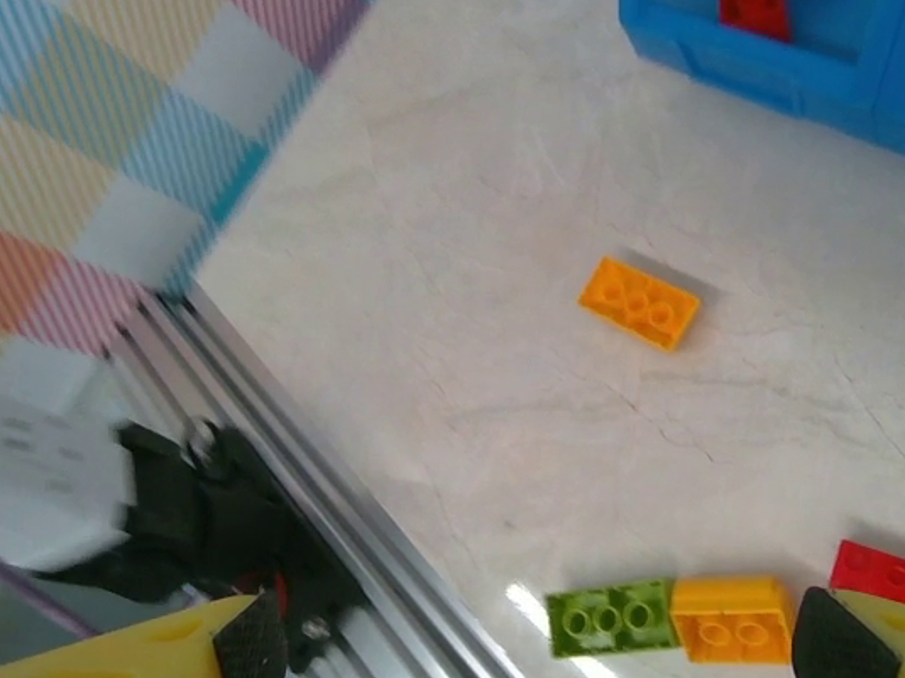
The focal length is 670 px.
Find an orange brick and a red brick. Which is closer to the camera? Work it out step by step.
Orange brick: at (640, 301), depth ≈ 35.8 cm
Red brick: at (875, 572), depth ≈ 27.3 cm
Depths: 27.3 < 35.8
Closer to the camera: red brick
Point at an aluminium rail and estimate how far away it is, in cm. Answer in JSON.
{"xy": [383, 562], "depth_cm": 42.1}
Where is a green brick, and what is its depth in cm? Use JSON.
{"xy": [616, 616], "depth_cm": 31.9}
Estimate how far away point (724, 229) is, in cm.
36.4
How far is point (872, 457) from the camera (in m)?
0.301
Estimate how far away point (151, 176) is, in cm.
58.8
